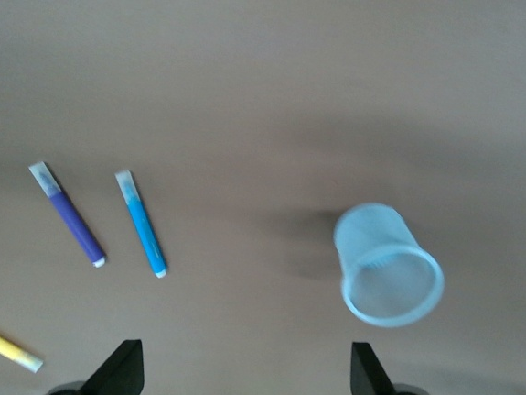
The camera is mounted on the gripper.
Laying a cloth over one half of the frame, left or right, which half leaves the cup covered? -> right
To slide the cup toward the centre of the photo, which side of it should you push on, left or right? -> right
